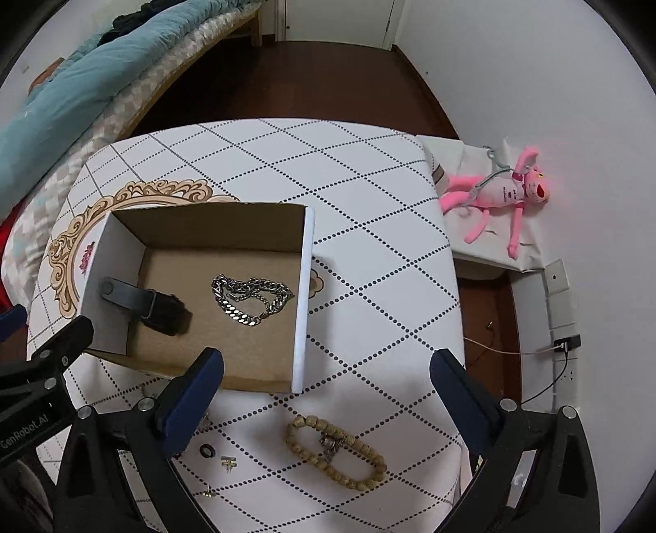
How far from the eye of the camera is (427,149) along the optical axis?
323 millimetres

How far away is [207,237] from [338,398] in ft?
0.58

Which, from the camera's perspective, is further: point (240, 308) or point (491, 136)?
point (491, 136)

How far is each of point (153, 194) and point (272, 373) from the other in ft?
0.81

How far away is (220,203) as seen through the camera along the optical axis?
159 mm

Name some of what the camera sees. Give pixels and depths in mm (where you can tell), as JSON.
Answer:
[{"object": "tiny gold stud", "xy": [226, 462], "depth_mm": 161}, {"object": "silver curb-link chain", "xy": [249, 299]}, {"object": "cardboard box", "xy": [303, 295], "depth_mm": 145}, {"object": "pink plush toy", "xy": [497, 191], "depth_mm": 538}, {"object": "tan beaded bracelet", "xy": [336, 456]}]

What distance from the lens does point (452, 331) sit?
0.706ft

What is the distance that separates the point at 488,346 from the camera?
0.66 meters

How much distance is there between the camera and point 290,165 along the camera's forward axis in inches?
10.42

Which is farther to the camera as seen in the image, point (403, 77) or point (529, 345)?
point (403, 77)

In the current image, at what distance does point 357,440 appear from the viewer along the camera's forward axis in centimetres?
17.5

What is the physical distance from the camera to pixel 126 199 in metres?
0.23

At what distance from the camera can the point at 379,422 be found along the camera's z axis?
0.18 meters

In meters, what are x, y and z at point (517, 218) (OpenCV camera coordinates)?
(0.521, -0.163, 0.531)

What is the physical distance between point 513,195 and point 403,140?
1.481ft

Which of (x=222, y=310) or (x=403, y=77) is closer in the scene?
(x=222, y=310)

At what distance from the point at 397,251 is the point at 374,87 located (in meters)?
1.36

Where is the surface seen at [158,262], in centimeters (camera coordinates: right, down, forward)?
(-16.7, -1.6, 21.1)
